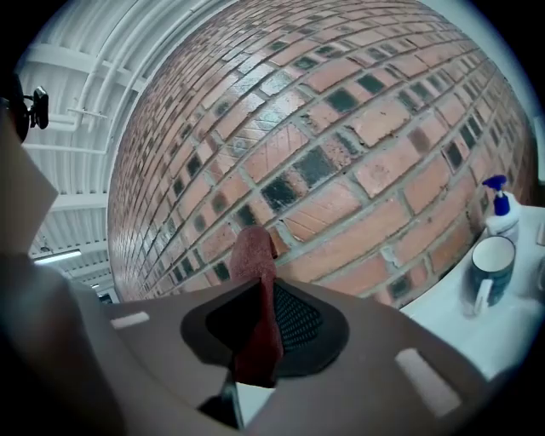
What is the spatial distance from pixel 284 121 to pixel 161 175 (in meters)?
0.393

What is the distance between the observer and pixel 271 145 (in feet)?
0.654

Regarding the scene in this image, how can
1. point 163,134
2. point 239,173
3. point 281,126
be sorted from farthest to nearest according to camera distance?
point 163,134, point 239,173, point 281,126

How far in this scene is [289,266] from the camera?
20.7 cm

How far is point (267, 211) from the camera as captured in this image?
21.2 centimetres

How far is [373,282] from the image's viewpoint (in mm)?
161

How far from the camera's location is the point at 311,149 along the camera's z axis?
179mm

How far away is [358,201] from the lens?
0.538 ft

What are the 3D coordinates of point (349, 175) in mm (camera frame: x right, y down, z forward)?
(112, -58, 165)

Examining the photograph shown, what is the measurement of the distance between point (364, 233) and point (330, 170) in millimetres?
104

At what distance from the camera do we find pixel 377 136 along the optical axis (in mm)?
142

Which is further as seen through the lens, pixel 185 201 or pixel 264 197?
pixel 185 201

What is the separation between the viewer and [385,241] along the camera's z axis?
0.502ft

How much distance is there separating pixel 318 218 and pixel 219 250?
20.6 cm

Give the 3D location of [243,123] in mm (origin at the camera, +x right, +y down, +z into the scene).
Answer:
(-53, -176, 212)

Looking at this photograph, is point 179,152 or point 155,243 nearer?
point 179,152

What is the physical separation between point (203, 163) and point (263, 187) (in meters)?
0.156

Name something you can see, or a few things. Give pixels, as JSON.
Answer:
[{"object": "mug", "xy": [492, 267]}, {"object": "blue-topped pump bottle", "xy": [500, 212]}]
